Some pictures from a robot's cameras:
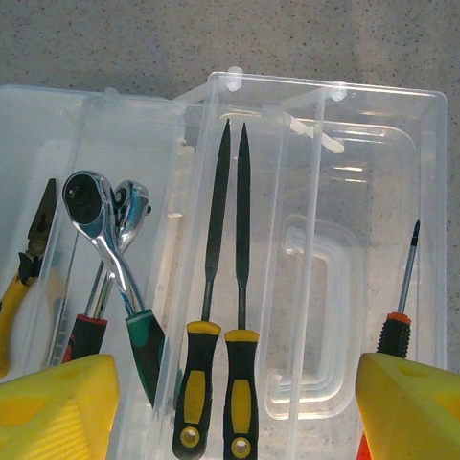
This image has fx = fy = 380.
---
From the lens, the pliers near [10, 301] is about 295 millimeters away.
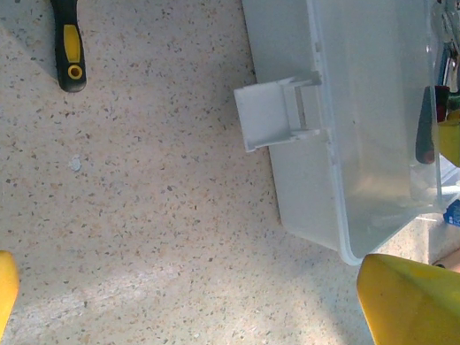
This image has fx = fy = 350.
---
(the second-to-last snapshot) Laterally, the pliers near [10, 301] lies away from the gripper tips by 176 millimeters left.
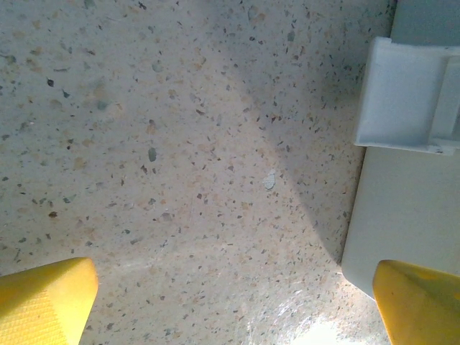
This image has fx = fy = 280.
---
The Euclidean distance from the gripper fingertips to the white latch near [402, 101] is 116 millimeters.
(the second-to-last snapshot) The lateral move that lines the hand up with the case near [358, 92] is 176 millimeters right.
